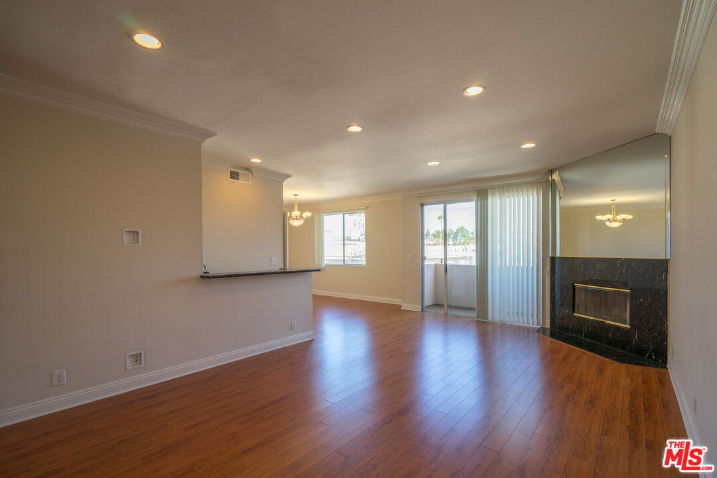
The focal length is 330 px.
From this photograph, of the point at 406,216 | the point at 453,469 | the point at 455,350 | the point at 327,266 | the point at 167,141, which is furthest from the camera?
the point at 327,266

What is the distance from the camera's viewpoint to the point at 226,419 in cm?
258

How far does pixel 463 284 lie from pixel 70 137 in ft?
20.4

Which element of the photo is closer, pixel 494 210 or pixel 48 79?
pixel 48 79

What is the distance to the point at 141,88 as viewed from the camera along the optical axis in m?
2.64

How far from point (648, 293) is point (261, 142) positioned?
16.1ft

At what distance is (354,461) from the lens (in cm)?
204

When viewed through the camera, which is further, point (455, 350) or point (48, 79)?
point (455, 350)

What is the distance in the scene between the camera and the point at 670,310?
356cm

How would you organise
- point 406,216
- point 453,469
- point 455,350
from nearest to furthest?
point 453,469 < point 455,350 < point 406,216

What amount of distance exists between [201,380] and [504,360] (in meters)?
3.35

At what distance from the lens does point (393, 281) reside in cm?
786

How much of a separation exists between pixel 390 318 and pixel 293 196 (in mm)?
3788

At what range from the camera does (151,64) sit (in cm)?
228

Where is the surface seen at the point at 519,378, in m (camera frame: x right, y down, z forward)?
(1.63, 1.41, 3.36)

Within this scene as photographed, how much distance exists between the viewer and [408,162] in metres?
4.91

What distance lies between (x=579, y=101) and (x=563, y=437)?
2638 mm

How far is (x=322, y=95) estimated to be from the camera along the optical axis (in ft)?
8.98

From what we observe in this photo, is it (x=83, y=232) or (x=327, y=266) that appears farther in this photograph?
(x=327, y=266)

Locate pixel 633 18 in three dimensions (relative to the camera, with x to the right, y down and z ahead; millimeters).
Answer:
(1497, -1197, 1806)

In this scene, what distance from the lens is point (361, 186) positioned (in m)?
6.86

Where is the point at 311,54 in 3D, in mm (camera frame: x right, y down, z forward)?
(-305, -1200, 2162)

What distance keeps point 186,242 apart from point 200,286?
0.50 m
